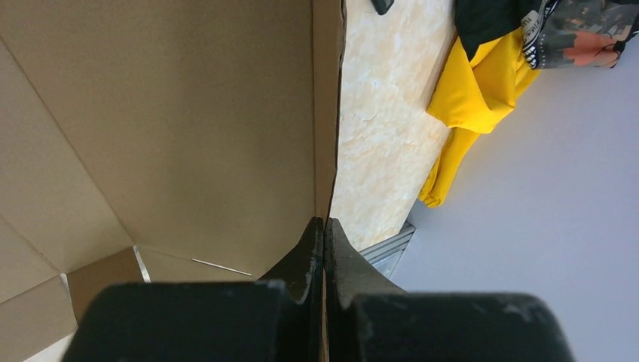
Q: how far apart the spot at pixel (156, 203) and the spot at pixel (393, 238)
A. 904 millimeters
B. 439 millimeters
C. 630 millimeters
D. 306 millimeters
A: C
Q: For this image, determine the depth of the spot at pixel (276, 51).
A. 142 millimeters
B. 67 millimeters
C. 302 millimeters
A: A
Q: So how far away from us is the spot at pixel (132, 229) in this picture?
A. 148 millimeters
B. 576 millimeters
C. 292 millimeters
A: C
Q: Is the spot at pixel (393, 238) located more distant from the camera compared to the spot at pixel (156, 203)?
A. No
B. Yes
A: B
Q: Can you estimate how far the spot at pixel (441, 268) is from the spot at pixel (88, 29)?
A. 418 millimeters
B. 837 millimeters
C. 1674 millimeters
A: B
Q: i need the depth for the spot at pixel (88, 29)
A. 181 millimeters
B. 283 millimeters
A: A
Q: Find the real distance, not the image one, between the spot at pixel (276, 51) and the spot at pixel (132, 229).
A. 237 millimeters
B. 419 millimeters
A: A
Q: how far away is the spot at pixel (426, 32) from the camera in this shot
A. 780 millimeters
B. 248 millimeters
C. 140 millimeters
D. 440 millimeters
A: D
